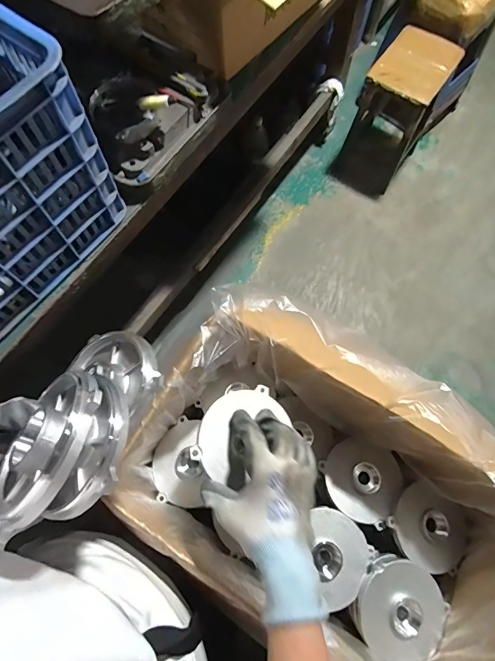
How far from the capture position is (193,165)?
0.856 metres

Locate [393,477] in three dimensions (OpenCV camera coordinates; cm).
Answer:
(21.0, 21.1, 53.3)

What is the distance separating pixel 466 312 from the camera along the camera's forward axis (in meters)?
1.393

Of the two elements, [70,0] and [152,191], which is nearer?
[70,0]

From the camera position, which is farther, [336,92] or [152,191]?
[336,92]

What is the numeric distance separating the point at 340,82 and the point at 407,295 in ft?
2.805

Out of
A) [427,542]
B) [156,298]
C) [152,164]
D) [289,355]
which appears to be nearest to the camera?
[289,355]

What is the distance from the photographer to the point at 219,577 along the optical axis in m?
0.383

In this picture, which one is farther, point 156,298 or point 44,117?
point 156,298

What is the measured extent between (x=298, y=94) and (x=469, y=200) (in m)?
0.864

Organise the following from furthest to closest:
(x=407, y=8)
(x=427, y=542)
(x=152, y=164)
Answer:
(x=407, y=8)
(x=152, y=164)
(x=427, y=542)

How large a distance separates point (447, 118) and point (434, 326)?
108.2 centimetres

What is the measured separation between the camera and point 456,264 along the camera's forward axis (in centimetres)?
147.5

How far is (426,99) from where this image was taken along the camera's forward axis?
120.2 cm

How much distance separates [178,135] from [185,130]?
0.018 meters

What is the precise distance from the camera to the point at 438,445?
0.423m

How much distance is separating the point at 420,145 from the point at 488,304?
0.827 metres

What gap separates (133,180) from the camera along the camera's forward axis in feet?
2.341

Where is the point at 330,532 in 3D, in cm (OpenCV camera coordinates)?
(10.8, 26.0, 47.8)

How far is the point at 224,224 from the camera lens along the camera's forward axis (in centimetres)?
127.0

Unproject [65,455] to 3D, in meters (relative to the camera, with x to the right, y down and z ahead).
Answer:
(-0.117, 0.080, 0.238)

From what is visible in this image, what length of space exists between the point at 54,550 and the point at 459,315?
144.6 cm

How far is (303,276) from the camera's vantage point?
1467 millimetres
